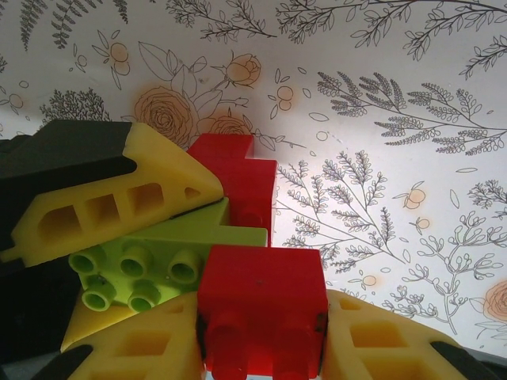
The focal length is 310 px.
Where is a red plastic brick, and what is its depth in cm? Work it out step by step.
Pixel: (263, 300)
Opposite edges: (199, 312), (326, 312)
Span in the image = 326 - 199 = 127 px
Real span ≈ 3.1 cm
Distance = focal length × real span / span in the image = 310 × 3.1 / 127 = 7.6 cm
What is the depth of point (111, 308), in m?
0.109
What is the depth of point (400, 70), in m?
0.160
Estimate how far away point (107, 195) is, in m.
0.092
